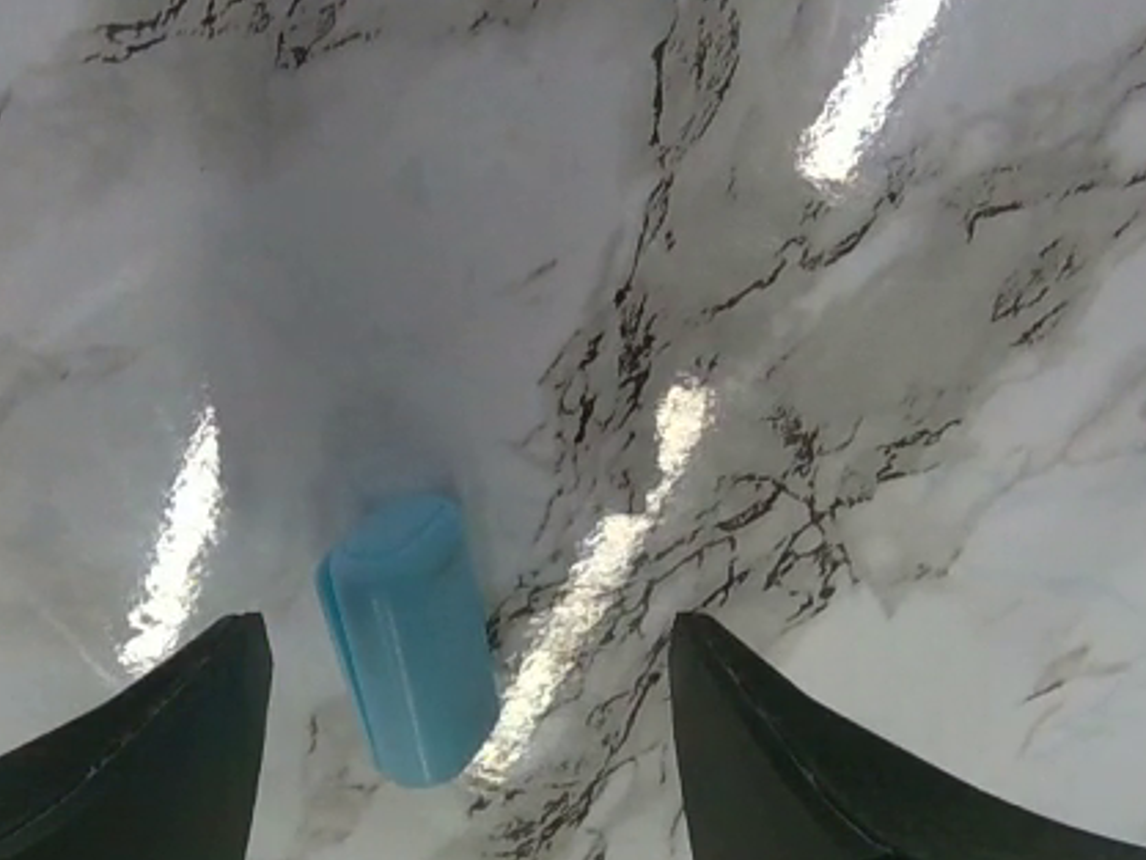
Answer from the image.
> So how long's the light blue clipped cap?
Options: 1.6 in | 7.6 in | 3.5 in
1.6 in
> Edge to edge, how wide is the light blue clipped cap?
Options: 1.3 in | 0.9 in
0.9 in
